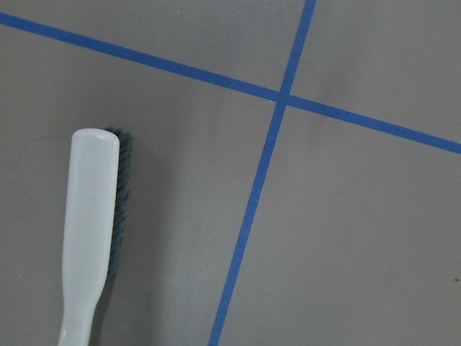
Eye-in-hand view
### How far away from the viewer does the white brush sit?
Estimated at 10.8 in.

